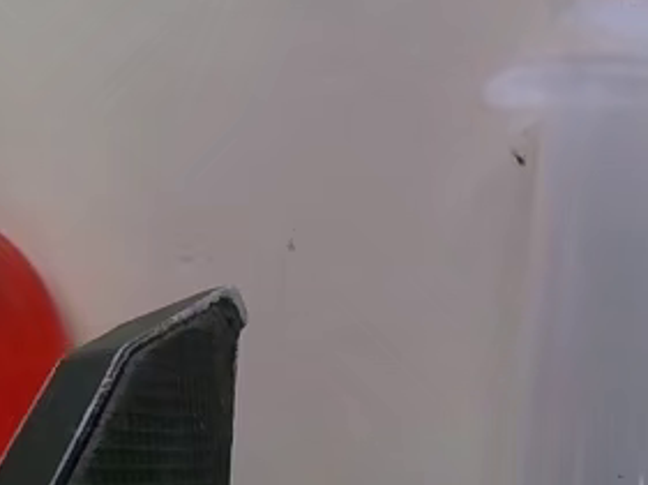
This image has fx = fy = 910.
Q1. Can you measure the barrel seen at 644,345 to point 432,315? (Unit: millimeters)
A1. 41

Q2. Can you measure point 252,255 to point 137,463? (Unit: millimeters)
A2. 80

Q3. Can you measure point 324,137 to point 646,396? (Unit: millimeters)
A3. 67

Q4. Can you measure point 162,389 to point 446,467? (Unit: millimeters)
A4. 70

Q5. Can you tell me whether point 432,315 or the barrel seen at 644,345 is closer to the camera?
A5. barrel seen at 644,345

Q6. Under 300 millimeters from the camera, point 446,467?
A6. yes

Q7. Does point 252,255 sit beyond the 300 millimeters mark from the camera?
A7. no

